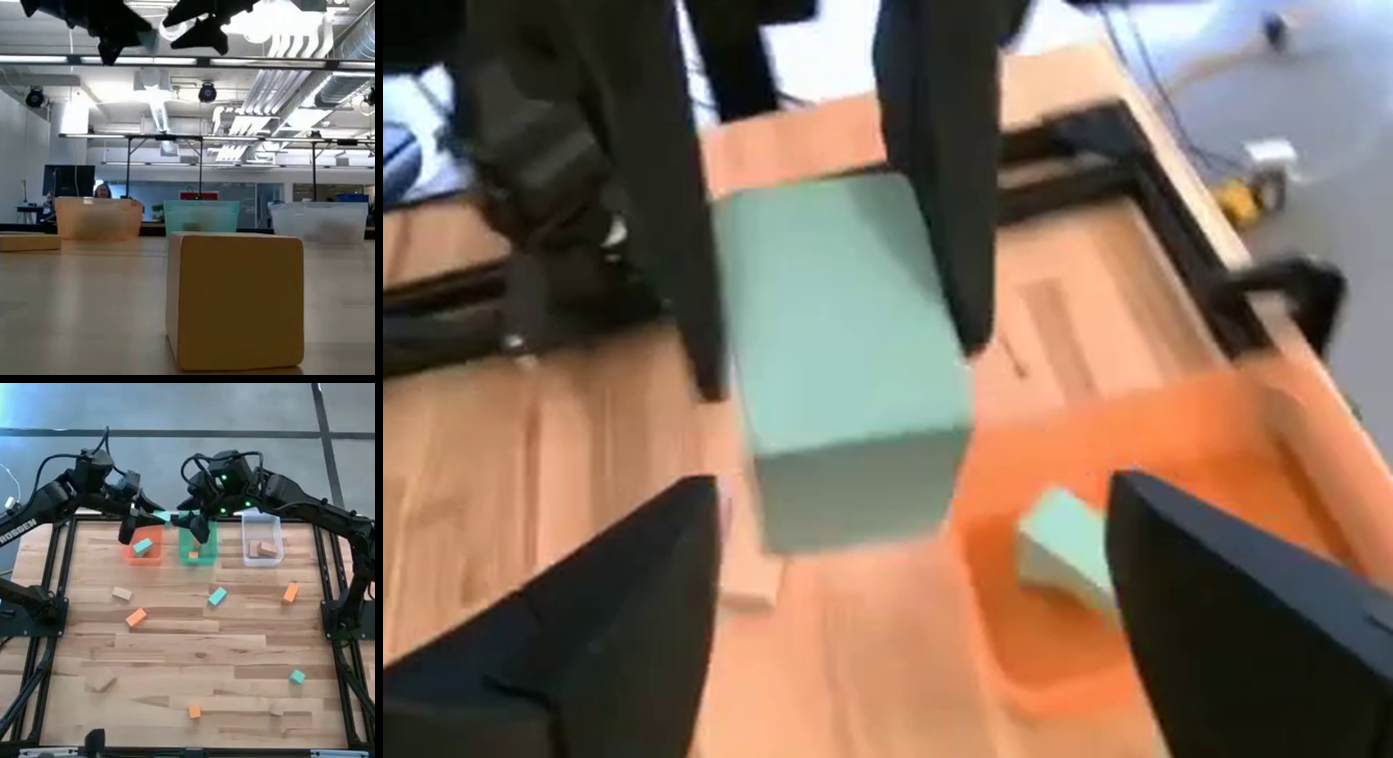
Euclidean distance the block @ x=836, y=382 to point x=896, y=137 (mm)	52
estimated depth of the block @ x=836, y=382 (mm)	121
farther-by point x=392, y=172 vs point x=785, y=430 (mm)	1790
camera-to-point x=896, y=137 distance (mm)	151
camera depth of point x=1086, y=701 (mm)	426
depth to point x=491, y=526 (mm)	522
